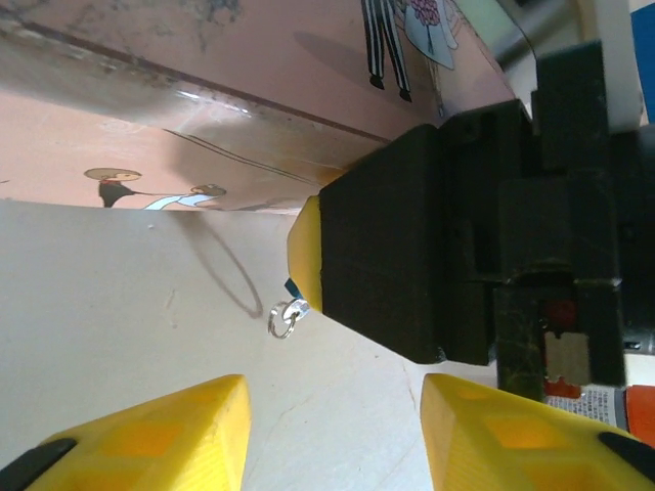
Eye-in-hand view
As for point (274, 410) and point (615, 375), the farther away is point (274, 410).
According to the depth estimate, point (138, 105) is 3 inches from the camera.
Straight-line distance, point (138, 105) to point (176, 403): 2 inches.
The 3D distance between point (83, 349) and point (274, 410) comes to 3 inches.
